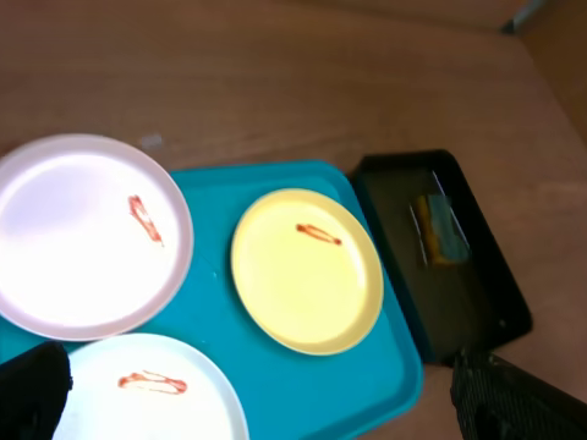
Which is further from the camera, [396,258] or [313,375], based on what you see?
[396,258]

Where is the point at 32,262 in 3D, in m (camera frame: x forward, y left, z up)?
(0.321, 0.224, -0.036)

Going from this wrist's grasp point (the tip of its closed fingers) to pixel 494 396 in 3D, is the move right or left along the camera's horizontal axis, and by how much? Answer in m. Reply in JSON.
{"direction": "right", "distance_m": 0.049}

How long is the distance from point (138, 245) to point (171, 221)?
0.039 m

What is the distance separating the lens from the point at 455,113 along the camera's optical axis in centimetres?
72.2

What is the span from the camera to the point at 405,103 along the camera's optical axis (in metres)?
0.669

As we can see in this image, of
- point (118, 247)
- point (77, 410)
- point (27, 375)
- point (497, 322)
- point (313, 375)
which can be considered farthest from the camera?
point (497, 322)

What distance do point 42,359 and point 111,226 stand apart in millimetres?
308

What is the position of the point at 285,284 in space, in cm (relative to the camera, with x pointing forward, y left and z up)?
(43.4, 1.0, -7.0)

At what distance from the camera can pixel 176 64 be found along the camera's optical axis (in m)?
0.488

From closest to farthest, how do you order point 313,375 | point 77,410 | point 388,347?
1. point 77,410
2. point 313,375
3. point 388,347

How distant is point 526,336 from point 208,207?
19.03 inches

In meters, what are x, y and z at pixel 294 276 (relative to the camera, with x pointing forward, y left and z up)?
(0.443, 0.000, -0.063)

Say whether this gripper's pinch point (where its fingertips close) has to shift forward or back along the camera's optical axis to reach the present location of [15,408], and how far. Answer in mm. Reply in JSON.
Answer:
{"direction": "back", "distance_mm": 24}

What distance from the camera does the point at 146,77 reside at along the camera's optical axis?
459mm

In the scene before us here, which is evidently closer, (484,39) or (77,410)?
(77,410)

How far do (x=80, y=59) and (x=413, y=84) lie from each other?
1.723ft

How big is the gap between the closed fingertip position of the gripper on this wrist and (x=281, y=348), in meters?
0.327

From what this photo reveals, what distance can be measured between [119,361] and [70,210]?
0.143 metres

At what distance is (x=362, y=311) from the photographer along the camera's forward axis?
0.462 metres

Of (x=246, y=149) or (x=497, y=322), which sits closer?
(x=246, y=149)

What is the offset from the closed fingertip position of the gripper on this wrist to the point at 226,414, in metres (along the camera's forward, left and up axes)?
(0.254, 0.051, -0.140)

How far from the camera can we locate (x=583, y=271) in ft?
2.329

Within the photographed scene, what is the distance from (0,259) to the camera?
0.304m

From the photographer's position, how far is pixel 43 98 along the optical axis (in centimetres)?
39.2

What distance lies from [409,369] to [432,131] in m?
0.391

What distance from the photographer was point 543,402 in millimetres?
70
